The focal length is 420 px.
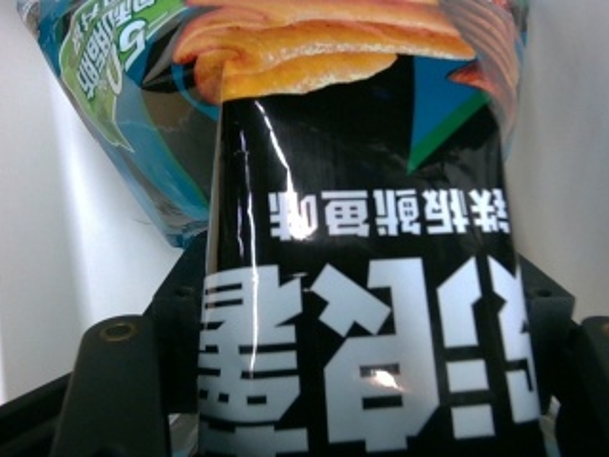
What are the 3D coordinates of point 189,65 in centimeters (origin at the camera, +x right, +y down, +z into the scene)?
(-1.8, -2.6, 6.6)

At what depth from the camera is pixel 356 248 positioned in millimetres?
63

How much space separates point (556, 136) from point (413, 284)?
0.412ft

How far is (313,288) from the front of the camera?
0.062 metres

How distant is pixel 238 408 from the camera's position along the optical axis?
61 mm

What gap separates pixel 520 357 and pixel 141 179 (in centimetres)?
8.6

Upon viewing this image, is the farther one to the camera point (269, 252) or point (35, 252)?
point (35, 252)

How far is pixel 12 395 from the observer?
0.403 feet

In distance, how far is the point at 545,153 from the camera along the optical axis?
0.520 feet

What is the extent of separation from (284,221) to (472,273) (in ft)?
0.099

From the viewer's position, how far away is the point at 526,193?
171mm

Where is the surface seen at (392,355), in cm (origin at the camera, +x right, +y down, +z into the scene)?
(1.3, 1.9, 6.1)

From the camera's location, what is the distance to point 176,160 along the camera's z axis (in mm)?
84

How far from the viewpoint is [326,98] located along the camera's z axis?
6.4 centimetres

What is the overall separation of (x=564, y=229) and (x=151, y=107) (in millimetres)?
153

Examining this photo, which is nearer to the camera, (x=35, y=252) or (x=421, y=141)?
(x=421, y=141)

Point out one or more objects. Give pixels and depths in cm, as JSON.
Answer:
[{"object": "bag", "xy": [360, 237], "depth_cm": 6.3}]

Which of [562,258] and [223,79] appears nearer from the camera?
[223,79]
